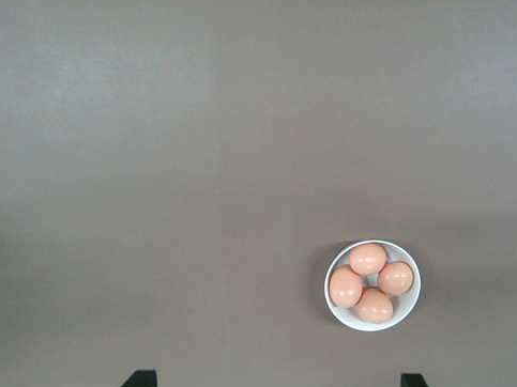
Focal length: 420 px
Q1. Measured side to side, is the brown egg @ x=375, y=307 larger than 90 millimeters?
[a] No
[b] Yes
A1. a

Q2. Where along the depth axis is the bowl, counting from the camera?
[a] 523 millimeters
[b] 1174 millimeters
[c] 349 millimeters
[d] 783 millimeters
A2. a

